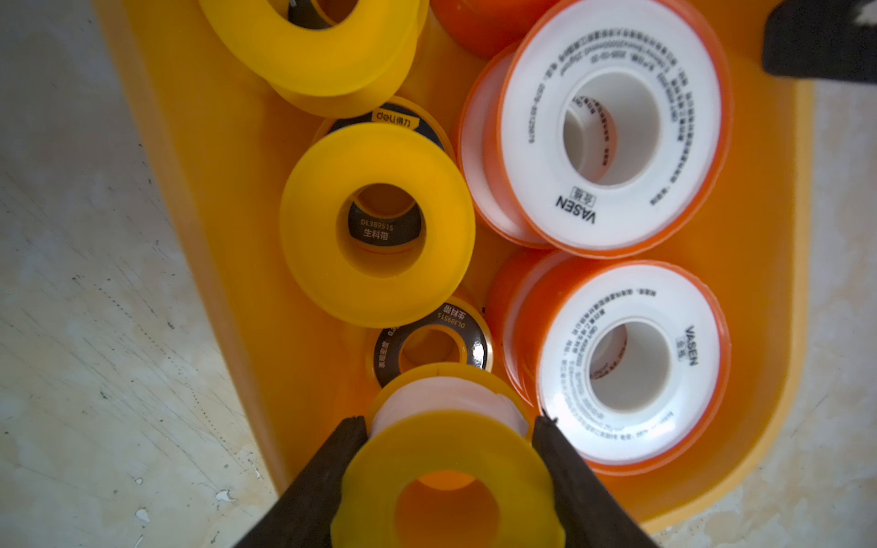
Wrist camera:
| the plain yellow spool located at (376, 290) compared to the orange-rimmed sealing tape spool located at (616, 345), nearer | the plain yellow spool |
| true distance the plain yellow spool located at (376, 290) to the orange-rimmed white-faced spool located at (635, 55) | 97 millimetres |
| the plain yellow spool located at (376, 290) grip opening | 56 millimetres |
